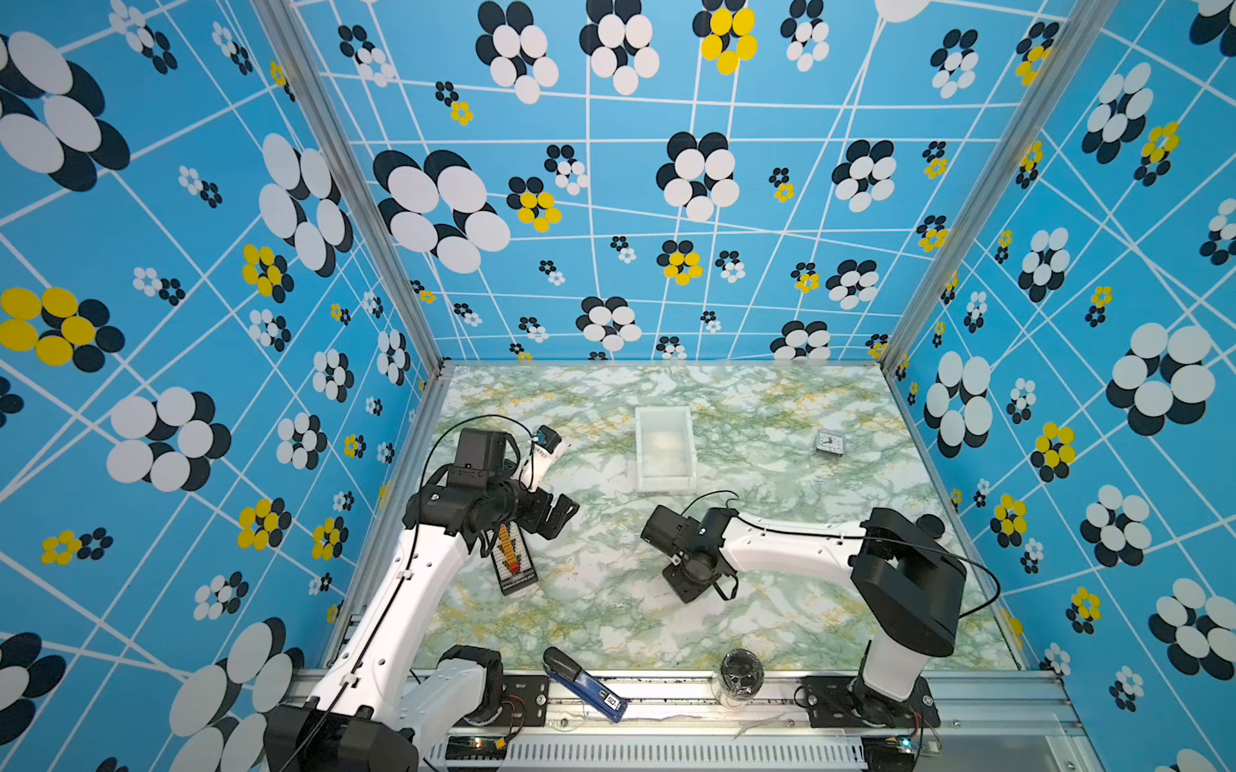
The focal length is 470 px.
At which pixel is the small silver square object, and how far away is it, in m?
(830, 442), 1.042 m
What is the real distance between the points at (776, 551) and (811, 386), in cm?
71.4
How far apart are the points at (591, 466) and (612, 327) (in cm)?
36.5
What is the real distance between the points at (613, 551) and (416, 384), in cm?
67.3
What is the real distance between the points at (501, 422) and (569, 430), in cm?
16.2
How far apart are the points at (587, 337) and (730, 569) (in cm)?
75.2
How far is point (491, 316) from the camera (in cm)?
115.6
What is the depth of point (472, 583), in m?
0.877
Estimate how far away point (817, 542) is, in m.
0.520
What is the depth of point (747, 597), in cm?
85.8
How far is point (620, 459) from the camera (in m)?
1.045
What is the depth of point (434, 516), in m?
0.523
